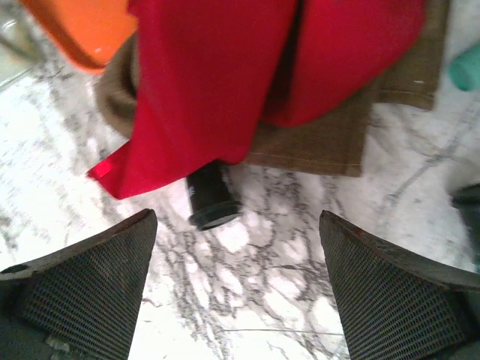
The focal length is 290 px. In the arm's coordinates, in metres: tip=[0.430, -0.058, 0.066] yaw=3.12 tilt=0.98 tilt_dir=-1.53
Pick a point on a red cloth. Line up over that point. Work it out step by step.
Red cloth: pixel (211, 52)
Spot straight below the gripper: (234, 215)
Offset right in the image ~ -0.004 m
Offset up in the image ~ 0.071 m
Image right, in the arm's axes = (cos(yaw), sin(yaw)) = (cos(3.12), sin(3.12)) = (-1.000, 0.022)
Image up, in the arm's axes = (-sin(yaw), cos(yaw)) = (-0.022, -1.000)
Move = offset right * image right + offset up * image up = -0.004 * (-1.000, 0.022) + 0.071 * (-0.022, -1.000) = (0.002, -0.071) m
New position = tip + move = (0.430, -0.058) + (0.002, -0.071) = (0.432, -0.129) m
Distance to move = sqrt(0.002**2 + (-0.071)**2) = 0.071 m
Already lined up (within 0.02 m)? 0.071 >= 0.02, so no
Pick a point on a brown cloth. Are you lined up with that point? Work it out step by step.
Brown cloth: pixel (325, 146)
Spot straight below the gripper: (234, 215)
Offset right in the image ~ 0.061 m
Offset up in the image ~ 0.047 m
Image right, in the arm's axes = (cos(yaw), sin(yaw)) = (cos(3.12), sin(3.12)) = (-1.000, 0.022)
Image up, in the arm's axes = (-sin(yaw), cos(yaw)) = (-0.022, -1.000)
Move = offset right * image right + offset up * image up = 0.061 * (-1.000, 0.022) + 0.047 * (-0.022, -1.000) = (-0.062, -0.046) m
New position = tip + move = (0.430, -0.058) + (-0.062, -0.046) = (0.368, -0.104) m
Distance to move = sqrt((-0.062)**2 + (-0.046)**2) = 0.077 m
Lined up (within 0.02 m)? 0.077 >= 0.02, so no
